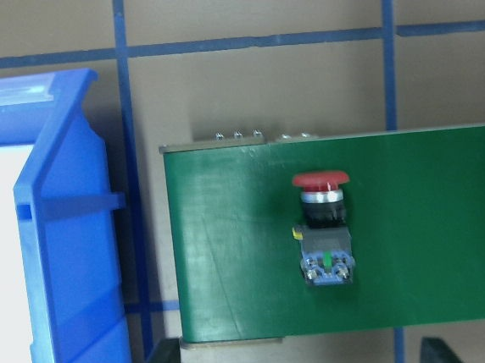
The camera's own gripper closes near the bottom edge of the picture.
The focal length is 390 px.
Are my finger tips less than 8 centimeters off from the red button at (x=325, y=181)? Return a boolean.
false
